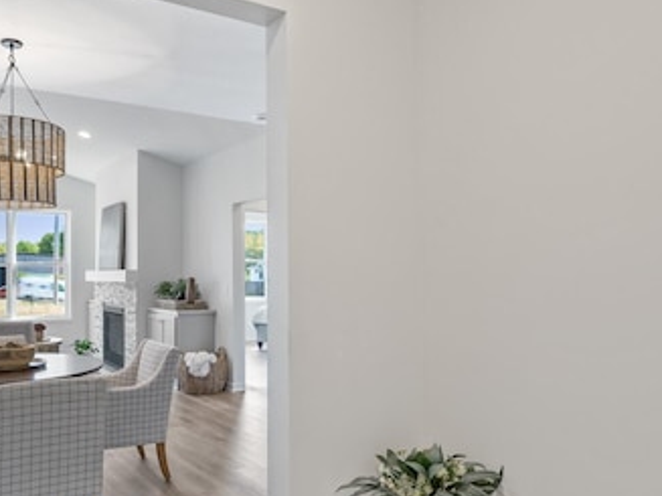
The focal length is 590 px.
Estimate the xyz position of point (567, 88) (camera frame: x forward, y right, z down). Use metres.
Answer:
(1.67, 0.60, -0.41)

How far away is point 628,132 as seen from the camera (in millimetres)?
1543

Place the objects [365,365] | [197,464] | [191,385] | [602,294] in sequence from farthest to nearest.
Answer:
[191,385] > [197,464] > [365,365] > [602,294]

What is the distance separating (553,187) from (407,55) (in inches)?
26.8

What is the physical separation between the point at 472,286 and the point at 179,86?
335cm

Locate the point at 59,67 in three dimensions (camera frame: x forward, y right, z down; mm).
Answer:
(4011, -1935, -1282)

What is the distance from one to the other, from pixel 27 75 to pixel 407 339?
12.3 ft

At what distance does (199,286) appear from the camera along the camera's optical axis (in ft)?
22.9

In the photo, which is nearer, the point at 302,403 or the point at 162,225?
the point at 302,403

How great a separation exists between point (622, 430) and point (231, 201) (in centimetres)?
538

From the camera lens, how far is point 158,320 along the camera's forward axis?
670 cm

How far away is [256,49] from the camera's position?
3.74m

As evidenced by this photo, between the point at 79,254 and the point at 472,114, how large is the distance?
7703 mm

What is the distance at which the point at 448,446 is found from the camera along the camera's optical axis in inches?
75.7

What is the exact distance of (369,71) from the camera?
1925 millimetres

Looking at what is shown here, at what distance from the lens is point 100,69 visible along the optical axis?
408 centimetres

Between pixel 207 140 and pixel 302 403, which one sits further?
pixel 207 140

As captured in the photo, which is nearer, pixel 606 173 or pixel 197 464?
pixel 606 173

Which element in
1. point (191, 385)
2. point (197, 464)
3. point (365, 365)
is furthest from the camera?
point (191, 385)

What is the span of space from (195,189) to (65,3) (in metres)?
4.36

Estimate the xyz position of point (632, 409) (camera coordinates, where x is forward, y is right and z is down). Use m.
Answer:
(1.51, 0.70, 0.39)

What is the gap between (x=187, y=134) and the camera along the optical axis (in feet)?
20.6

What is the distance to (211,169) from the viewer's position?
6.91 m
